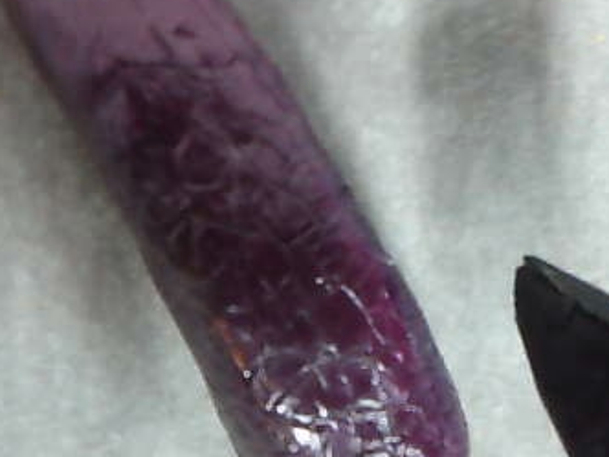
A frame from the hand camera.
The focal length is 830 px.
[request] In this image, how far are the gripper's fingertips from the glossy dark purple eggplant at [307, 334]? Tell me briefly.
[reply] It's 1.5cm.
